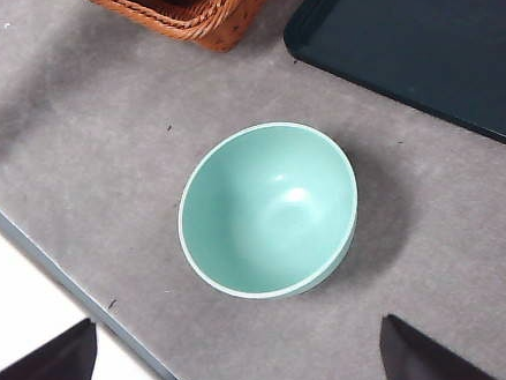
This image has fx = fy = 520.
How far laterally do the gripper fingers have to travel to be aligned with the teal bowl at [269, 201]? Right 0.022 m.
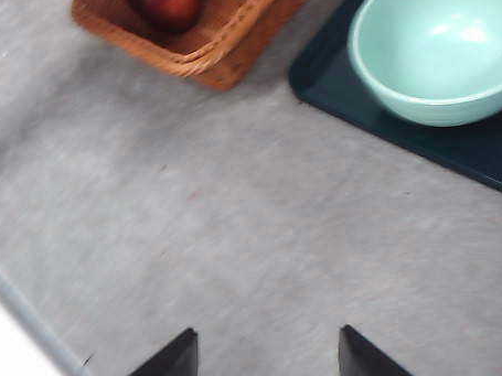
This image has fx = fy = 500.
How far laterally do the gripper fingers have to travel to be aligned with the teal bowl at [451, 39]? Right 0.133 m.
